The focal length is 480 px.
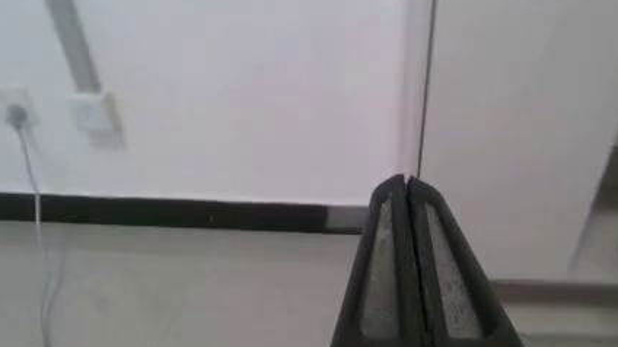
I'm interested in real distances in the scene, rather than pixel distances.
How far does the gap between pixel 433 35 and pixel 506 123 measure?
0.12m

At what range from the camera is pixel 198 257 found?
32.25 inches

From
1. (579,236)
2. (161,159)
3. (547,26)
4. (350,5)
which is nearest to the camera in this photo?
(547,26)

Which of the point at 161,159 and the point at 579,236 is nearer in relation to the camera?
the point at 579,236

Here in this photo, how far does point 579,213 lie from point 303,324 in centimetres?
40.8

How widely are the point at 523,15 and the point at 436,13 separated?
79 millimetres

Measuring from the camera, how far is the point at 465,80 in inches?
17.82

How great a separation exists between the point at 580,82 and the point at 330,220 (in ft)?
1.59

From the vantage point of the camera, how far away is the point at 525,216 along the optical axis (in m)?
0.53

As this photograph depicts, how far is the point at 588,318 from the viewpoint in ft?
2.12

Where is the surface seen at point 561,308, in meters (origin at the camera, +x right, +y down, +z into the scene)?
(0.378, 0.201, 0.659)

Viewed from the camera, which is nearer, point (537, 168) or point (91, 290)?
point (537, 168)

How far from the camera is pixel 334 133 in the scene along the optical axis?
75.9 cm

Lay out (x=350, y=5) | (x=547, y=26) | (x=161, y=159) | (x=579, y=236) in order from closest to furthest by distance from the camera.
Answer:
1. (x=547, y=26)
2. (x=579, y=236)
3. (x=350, y=5)
4. (x=161, y=159)

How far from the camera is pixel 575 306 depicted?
2.165ft

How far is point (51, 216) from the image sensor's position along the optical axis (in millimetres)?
906

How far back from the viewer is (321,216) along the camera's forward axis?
831 mm

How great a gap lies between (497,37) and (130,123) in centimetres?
58.5

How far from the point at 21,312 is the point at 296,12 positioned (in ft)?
1.99

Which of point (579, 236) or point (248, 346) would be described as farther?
point (248, 346)

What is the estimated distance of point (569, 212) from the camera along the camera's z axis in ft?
1.71

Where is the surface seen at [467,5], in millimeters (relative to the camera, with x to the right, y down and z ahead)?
(140, -148, 418)

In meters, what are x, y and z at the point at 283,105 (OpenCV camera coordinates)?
(-0.036, -0.102, 0.747)
